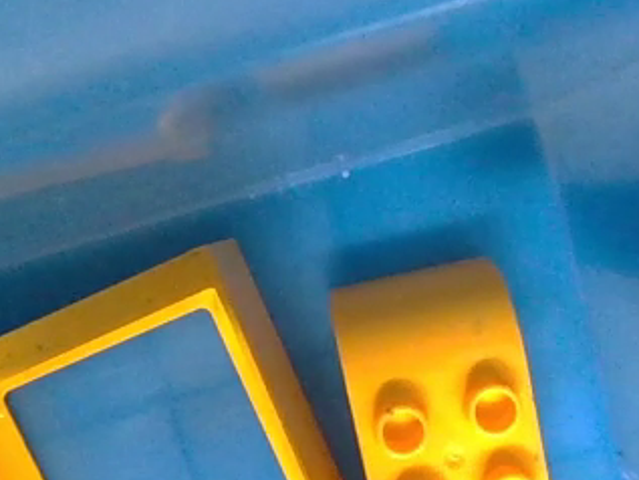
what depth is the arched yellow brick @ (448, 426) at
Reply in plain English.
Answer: It's 13.4 centimetres away.
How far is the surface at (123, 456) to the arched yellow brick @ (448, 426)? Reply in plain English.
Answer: It comes to 6.5 centimetres.
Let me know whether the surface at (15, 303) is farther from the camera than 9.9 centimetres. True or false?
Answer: True
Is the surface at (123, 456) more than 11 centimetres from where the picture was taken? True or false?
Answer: True
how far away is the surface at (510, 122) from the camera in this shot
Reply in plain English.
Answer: That's 15.3 centimetres.
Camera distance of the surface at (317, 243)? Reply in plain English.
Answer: Estimated at 15.2 centimetres.
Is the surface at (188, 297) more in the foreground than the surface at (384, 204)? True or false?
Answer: True
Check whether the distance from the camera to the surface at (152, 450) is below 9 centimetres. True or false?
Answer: False
